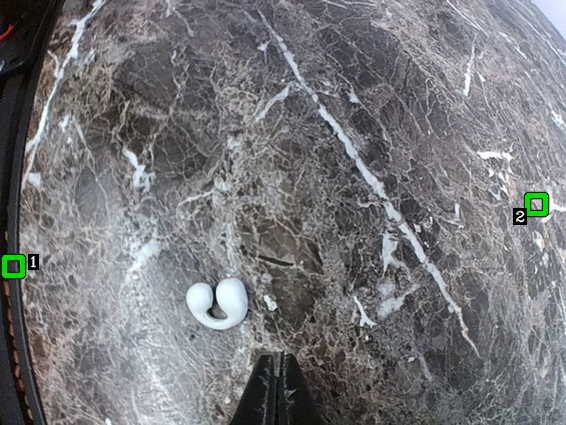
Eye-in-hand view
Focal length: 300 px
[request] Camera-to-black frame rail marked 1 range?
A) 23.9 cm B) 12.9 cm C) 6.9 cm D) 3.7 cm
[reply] B
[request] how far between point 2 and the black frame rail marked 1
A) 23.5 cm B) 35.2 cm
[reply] B
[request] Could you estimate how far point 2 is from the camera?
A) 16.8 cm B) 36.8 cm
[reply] A
